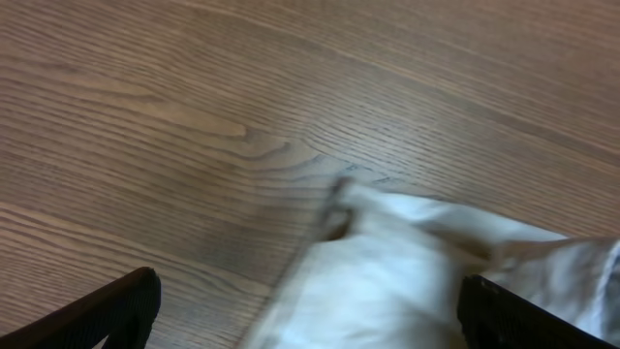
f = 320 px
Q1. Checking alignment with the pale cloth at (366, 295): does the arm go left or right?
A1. Should be right.

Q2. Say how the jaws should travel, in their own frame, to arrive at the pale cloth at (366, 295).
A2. Shift 50 mm right, 148 mm down and 135 mm forward.

